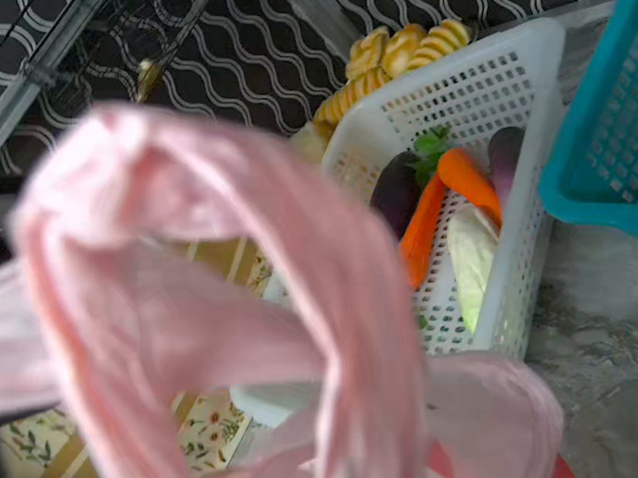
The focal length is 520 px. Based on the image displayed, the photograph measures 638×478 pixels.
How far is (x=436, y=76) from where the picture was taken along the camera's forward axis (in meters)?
0.508

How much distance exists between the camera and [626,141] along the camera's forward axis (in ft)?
1.168

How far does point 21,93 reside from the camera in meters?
0.621

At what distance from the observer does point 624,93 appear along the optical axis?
1.171 ft

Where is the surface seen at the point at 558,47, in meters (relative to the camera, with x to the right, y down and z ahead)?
(0.181, -0.136, 0.394)

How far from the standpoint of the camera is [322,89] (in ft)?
2.905

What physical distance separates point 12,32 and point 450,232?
1.879 feet

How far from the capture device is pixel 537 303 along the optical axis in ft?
1.367

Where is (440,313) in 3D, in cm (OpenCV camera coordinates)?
(11.1, 6.5, 47.6)

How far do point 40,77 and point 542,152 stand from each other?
581mm

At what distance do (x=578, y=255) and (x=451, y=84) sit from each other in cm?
19.6

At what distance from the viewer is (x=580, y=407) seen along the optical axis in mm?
352

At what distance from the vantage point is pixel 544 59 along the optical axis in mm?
405

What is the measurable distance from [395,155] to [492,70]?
146 mm

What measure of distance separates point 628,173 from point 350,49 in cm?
61.0

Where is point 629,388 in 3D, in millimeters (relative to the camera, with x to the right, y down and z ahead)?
(200, 91, 337)

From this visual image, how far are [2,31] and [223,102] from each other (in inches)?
11.66

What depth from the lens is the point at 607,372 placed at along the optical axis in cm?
35.1
